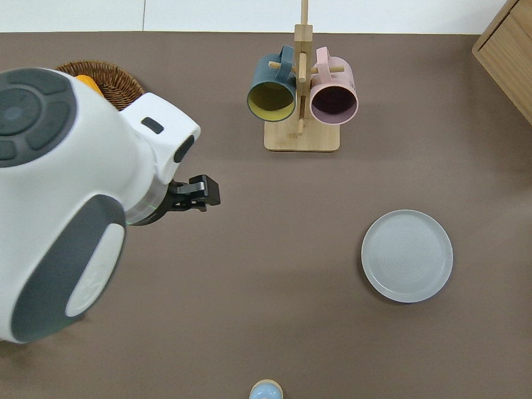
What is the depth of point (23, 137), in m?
0.23
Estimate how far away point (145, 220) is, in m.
0.44
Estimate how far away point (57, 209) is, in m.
0.26
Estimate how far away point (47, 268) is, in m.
0.26
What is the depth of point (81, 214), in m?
0.27
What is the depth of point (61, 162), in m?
0.25
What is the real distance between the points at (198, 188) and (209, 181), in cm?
2.6
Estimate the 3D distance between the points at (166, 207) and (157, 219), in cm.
1.8
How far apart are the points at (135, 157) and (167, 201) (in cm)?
12.6
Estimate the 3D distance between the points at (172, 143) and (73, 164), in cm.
14.1
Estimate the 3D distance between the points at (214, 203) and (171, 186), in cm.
8.7
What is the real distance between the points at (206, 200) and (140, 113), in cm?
14.2
